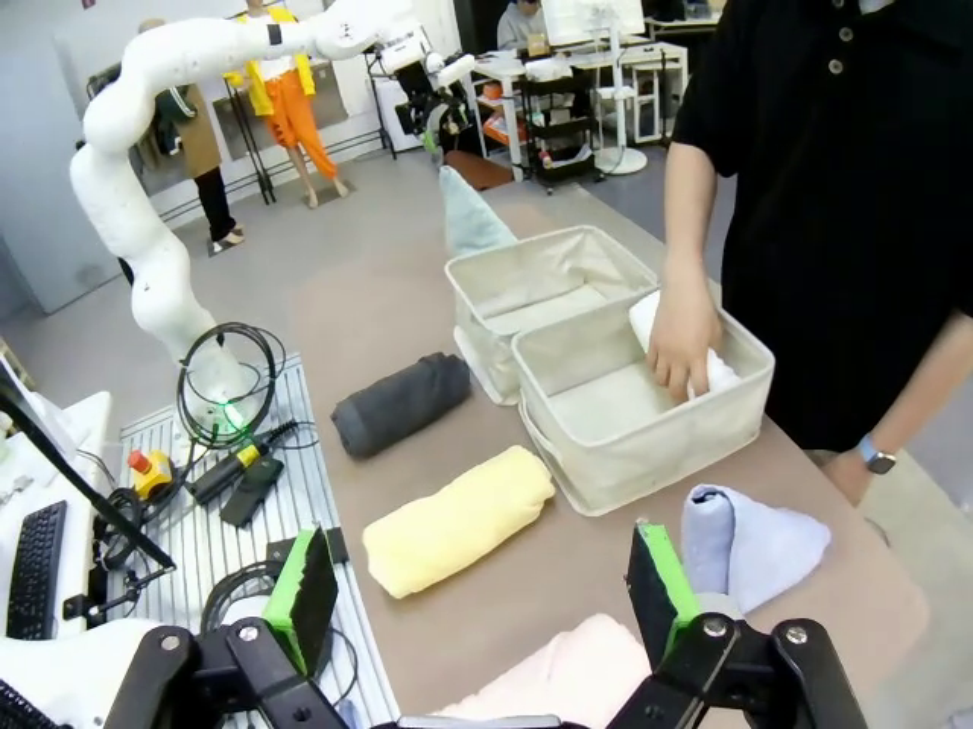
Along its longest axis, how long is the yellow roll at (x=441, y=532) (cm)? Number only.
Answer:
23.5
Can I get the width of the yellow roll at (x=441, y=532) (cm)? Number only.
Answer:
9.2
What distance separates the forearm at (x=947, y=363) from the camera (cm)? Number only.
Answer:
49.6
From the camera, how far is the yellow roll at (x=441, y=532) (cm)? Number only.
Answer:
60.1
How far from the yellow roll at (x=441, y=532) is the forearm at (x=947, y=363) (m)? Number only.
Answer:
0.642
